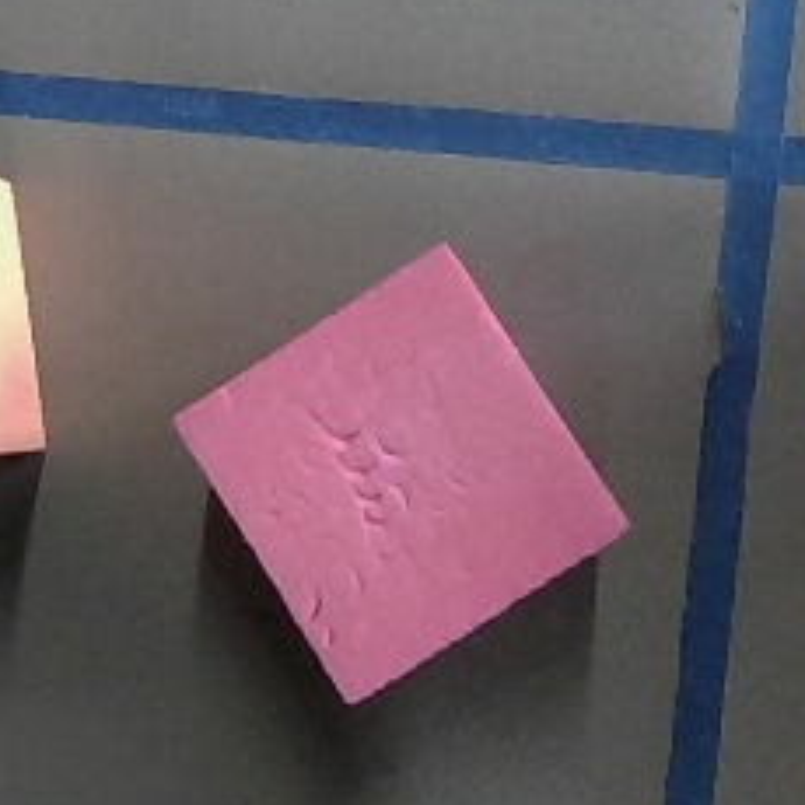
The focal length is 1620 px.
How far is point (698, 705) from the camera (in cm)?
33.8
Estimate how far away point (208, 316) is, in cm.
35.4
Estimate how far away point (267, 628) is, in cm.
35.0
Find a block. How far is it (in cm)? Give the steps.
Position in the image: (400, 474)
Endpoints: (307, 334), (492, 619)
Size in the image = sqrt((492 - 307)^2 + (619 - 334)^2) = 340 px
Actual size: about 6.0 cm
Distance from the camera = focal length * actual size / size in the image = 1620 * 6.0 / 340 = 28.6 cm
